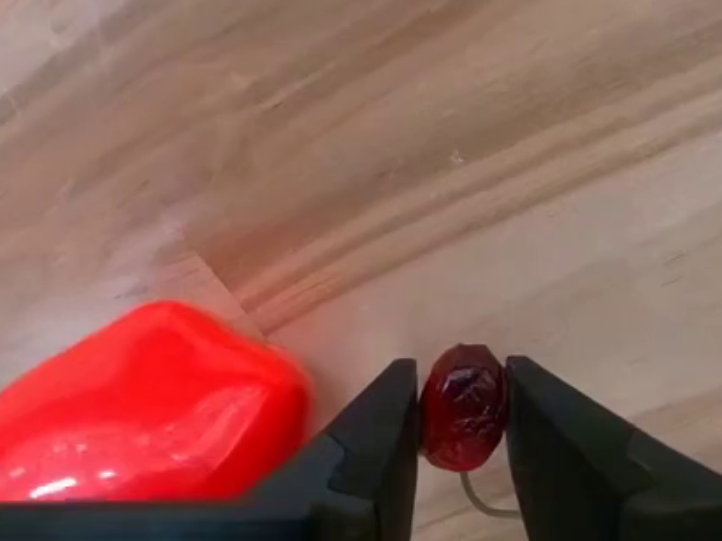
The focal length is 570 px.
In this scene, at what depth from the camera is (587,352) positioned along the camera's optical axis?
0.370ft

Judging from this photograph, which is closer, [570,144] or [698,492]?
[698,492]

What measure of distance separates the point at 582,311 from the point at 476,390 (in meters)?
0.03

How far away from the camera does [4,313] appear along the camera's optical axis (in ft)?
0.41

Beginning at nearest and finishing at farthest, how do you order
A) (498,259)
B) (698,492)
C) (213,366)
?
1. (698,492)
2. (213,366)
3. (498,259)

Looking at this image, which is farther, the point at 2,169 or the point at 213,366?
the point at 2,169

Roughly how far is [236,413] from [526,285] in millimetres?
59

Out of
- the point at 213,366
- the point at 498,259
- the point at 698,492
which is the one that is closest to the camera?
the point at 698,492

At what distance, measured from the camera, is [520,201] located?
10.4cm

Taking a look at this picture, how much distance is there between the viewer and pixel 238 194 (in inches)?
4.23

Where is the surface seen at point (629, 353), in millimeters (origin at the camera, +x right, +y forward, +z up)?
(55, 112, -17)

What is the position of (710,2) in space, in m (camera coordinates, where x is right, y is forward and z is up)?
(0.056, 0.087, 0.043)

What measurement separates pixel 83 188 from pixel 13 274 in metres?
0.03

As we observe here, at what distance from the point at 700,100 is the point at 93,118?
105mm

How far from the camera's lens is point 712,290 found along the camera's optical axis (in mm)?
105

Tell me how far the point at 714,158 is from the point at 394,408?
0.235 feet

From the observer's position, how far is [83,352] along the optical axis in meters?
0.09

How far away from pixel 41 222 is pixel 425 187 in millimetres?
74

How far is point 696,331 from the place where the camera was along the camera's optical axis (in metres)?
0.11

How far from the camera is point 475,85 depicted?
0.10 metres

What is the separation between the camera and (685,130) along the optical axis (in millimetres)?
95

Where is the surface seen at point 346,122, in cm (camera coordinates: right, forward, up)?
(-0.2, 9.9, 2.5)
